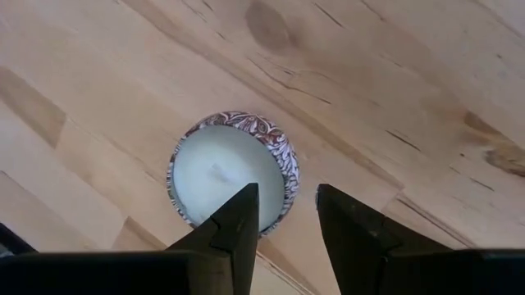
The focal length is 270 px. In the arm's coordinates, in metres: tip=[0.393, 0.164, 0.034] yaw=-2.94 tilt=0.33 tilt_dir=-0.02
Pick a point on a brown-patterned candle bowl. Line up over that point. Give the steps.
Brown-patterned candle bowl: pixel (234, 171)
Going straight down, the gripper lands at: (301, 180)
Error right in the picture: about -0.029 m
Error up in the picture: about 0.005 m
Picture right, in the arm's axes = (cos(yaw), sin(yaw)) = (cos(-2.94), sin(-2.94)) = (-0.980, -0.200)
Picture up, in the arm's axes = (-sin(yaw), cos(yaw)) = (0.200, -0.980)
Move = error right * picture right + error up * picture up = -0.029 * (-0.980, -0.200) + 0.005 * (0.200, -0.980) = (0.029, 0.001) m
New position = tip + move = (0.393, 0.164) + (0.029, 0.001) = (0.422, 0.165) m
Length of the move = sqrt(0.029^2 + 0.001^2) = 0.029 m
Lined up before the move (within 0.02 m)? 0.029 >= 0.02, so no
